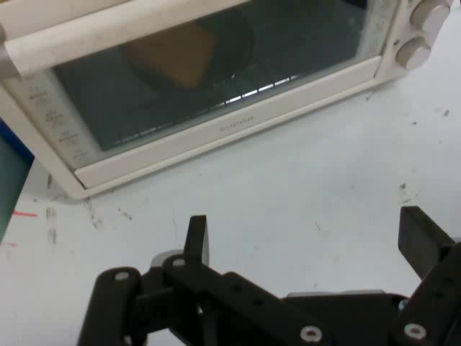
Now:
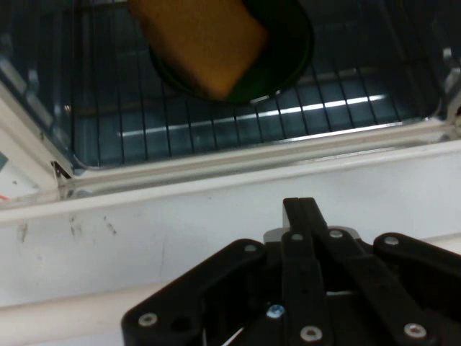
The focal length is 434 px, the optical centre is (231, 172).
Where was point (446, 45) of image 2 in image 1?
[351, 16]
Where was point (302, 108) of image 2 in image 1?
[257, 89]
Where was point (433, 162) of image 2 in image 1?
[365, 109]
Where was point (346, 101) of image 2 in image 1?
[289, 77]
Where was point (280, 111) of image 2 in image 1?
[240, 95]
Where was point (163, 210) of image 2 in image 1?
[165, 192]
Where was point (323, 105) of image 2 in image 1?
[272, 84]
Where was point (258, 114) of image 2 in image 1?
[223, 102]
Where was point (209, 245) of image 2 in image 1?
[210, 209]
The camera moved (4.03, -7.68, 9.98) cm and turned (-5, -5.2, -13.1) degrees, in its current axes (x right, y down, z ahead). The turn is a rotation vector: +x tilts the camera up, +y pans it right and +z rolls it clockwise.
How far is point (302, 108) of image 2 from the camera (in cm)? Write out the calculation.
In image 1: (257, 89)
Lens distortion: small
Without the rotation = (257, 89) rotated by (5, 5.2, 13.1) degrees = (321, 61)
Disparity in y = 61 - 108 = -47 px
Pixels from centre = 61 - 172 = -111 px
Depth = (focal length × move down - pixels from centre × move ahead) / disparity = (434 × (-7.68) - (-111) × 9.98) / (-47) = (-3333.12 - (-1107.78)) / (-47) = -2225.34 / (-47) = 47.3 cm
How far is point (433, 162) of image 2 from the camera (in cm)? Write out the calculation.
In image 1: (365, 109)
Lens distortion: small
Without the rotation = (365, 109) rotated by (5, 5.2, 13.1) degrees = (427, 106)
Disparity in y = 106 - 162 = -56 px
Pixels from centre = 106 - 172 = -66 px
Depth = (focal length × move down - pixels from centre × move ahead) / disparity = (434 × (-7.68) - (-66) × 9.98) / (-56) = (-3333.12 - (-658.68)) / (-56) = -2674.44 / (-56) = 47.8 cm
